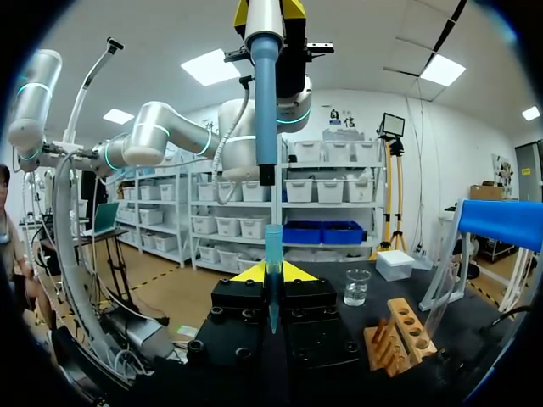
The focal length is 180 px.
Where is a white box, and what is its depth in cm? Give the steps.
Location: (299, 188)
Edges: (287, 190), (311, 190)
Size in pixels = 311 - 287 = 24 px
Physical size ≈ 24.9 cm
Depth = focal length * physical size / size in pixels = 180 * 24.9 / 24 = 186.8 cm
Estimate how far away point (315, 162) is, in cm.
179.4
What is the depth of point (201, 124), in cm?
275.1
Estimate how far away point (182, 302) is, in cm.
137.5
